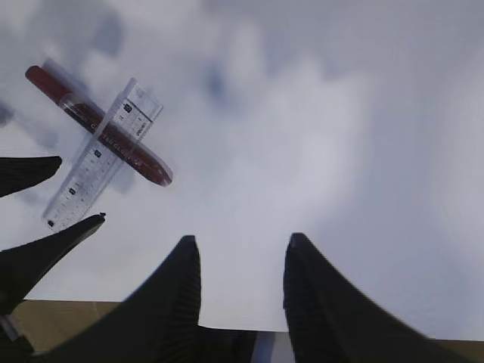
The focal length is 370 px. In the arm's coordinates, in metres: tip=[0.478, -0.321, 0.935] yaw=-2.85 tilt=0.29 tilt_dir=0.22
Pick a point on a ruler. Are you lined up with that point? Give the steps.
Ruler: pixel (133, 113)
Spot straight below the gripper: (297, 126)
Gap right in the picture ~ -0.108 m
Gap up in the picture ~ 0.006 m
Picture right, in the arm's axes = (cos(yaw), sin(yaw)) = (cos(-2.85), sin(-2.85)) = (-0.958, -0.287)
Picture up, in the arm's axes = (-sin(yaw), cos(yaw)) = (0.287, -0.958)
Move = gap right * picture right + gap up * picture up = -0.108 * (-0.958, -0.287) + 0.006 * (0.287, -0.958) = (0.105, 0.025) m
Target = tip + move = (0.478, -0.321) + (0.105, 0.025) = (0.583, -0.296) m
Length of the move = sqrt(0.105**2 + 0.025**2) = 0.108 m
Lined up (within 0.02 m)? 0.108 >= 0.02, so no
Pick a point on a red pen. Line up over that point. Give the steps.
Red pen: pixel (144, 160)
Spot straight below the gripper: (297, 126)
Gap right in the picture ~ -0.109 m
Gap up in the picture ~ -0.031 m
Picture right, in the arm's axes = (cos(yaw), sin(yaw)) = (cos(-2.85), sin(-2.85)) = (-0.958, -0.287)
Picture up, in the arm's axes = (-sin(yaw), cos(yaw)) = (0.287, -0.958)
Move = gap right * picture right + gap up * picture up = -0.109 * (-0.958, -0.287) + (-0.031) * (0.287, -0.958) = (0.096, 0.061) m
Target = tip + move = (0.478, -0.321) + (0.096, 0.061) = (0.574, -0.260) m
Length of the move = sqrt(0.096**2 + 0.061**2) = 0.114 m
Already lined up (within 0.02 m)? 0.114 >= 0.02, so no
